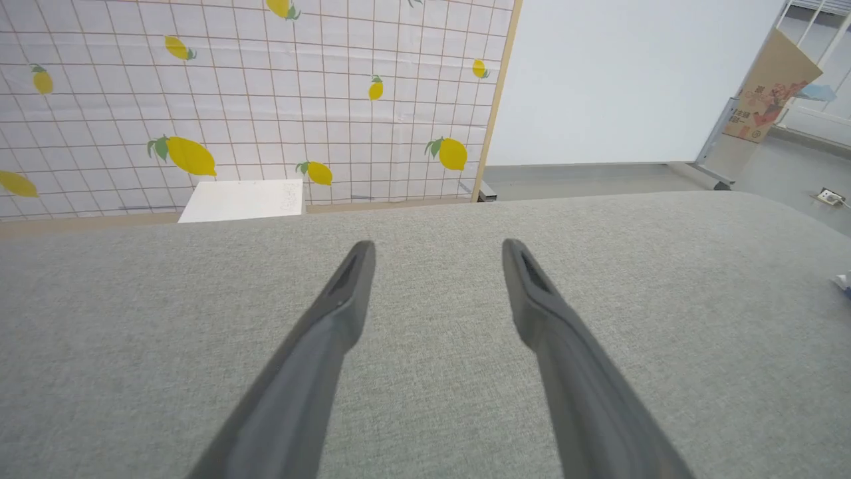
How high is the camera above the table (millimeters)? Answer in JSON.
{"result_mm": 160}
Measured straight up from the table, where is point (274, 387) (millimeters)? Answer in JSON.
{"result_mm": 100}
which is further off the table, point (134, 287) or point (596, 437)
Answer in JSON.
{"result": "point (596, 437)"}
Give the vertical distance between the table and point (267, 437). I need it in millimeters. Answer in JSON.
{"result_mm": 99}
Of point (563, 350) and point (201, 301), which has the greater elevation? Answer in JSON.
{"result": "point (563, 350)"}
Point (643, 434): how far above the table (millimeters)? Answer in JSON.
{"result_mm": 107}
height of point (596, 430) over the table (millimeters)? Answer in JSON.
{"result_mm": 105}
